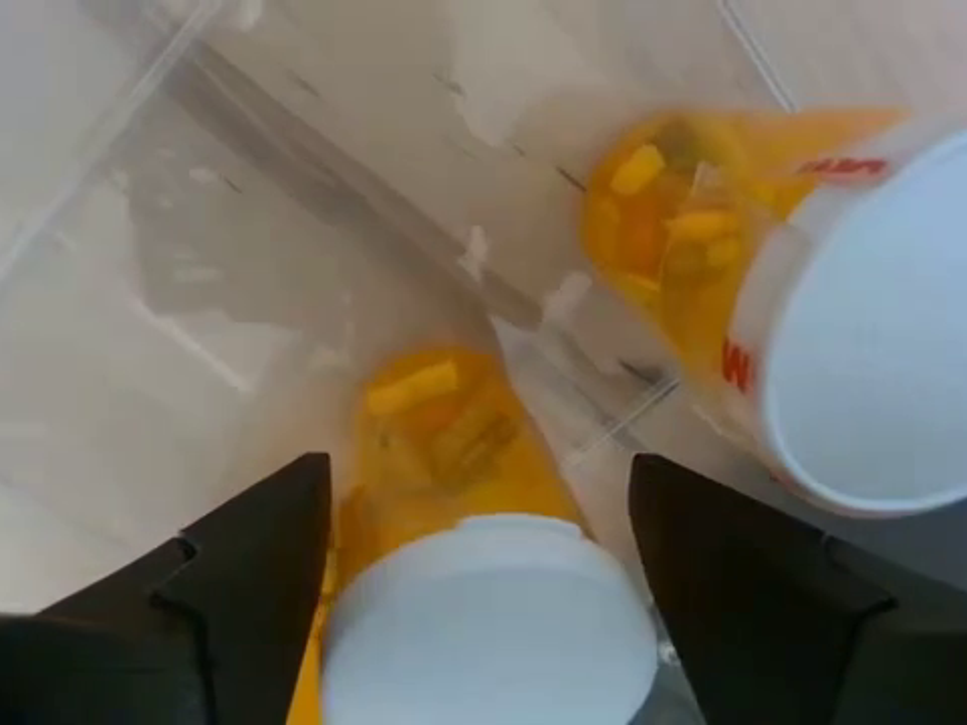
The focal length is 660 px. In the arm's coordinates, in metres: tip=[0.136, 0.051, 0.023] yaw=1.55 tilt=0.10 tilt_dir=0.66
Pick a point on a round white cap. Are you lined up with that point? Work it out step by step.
Round white cap: pixel (921, 369)
Where the gripper would land: (489, 477)
Error right in the picture ≈ 0.041 m
Error up in the picture ≈ 0.033 m
Picture right, in the arm's axes = (cos(yaw), sin(yaw)) = (cos(1.55), sin(1.55)) = (0.021, 1.000)
Picture up, in the arm's axes = (-sin(yaw), cos(yaw)) = (-1.000, 0.021)
Move = error right · picture right + error up · picture up = 0.041 · (0.021, 1.000) + 0.033 · (-1.000, 0.021) = (-0.032, 0.042) m
New position = tip + move = (0.136, 0.051) + (-0.032, 0.042) = (0.104, 0.093) m
Length of the move = √((-0.032)² + 0.042²) = 0.053 m
Lined up (within 0.02 m)? 0.053 ≥ 0.02, so no
